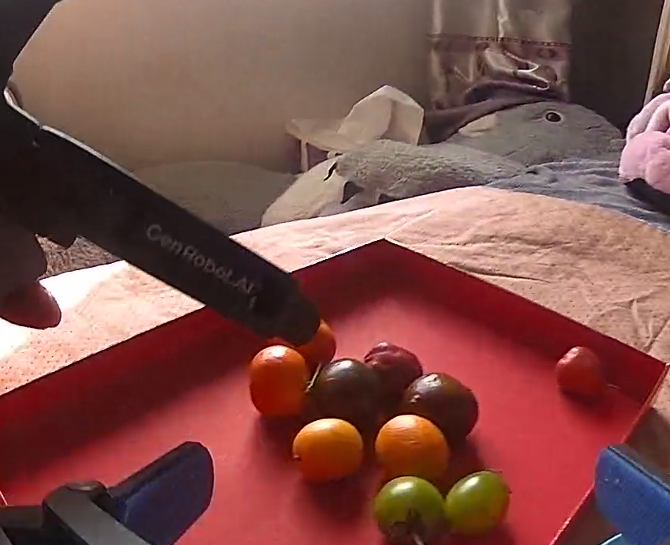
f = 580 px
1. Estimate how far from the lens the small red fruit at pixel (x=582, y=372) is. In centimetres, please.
Around 34 cm.
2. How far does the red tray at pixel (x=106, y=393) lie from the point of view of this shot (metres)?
Roughly 0.32 m from the viewpoint.
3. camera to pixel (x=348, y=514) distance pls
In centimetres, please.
26 cm, roughly.
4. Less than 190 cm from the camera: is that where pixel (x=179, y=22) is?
Yes.
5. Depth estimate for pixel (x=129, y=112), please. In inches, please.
That's 49 in.
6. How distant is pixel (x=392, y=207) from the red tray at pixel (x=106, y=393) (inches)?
approx 16 in
